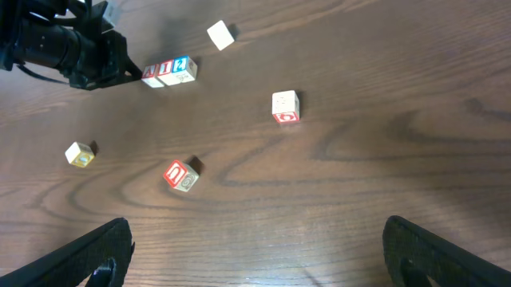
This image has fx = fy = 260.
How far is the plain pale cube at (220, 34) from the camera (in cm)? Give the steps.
True size ~ 3.8 cm
Endpoints: (214, 25), (227, 45)
Size in pixels = sqrt((227 - 214)**2 + (45 - 25)**2) = 24 px
Distance from the camera = focal length * true size / size in pixels = 260 * 3.8 / 24 = 41.2 cm
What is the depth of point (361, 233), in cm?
27.5
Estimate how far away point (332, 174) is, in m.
0.307
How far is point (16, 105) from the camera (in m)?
0.648
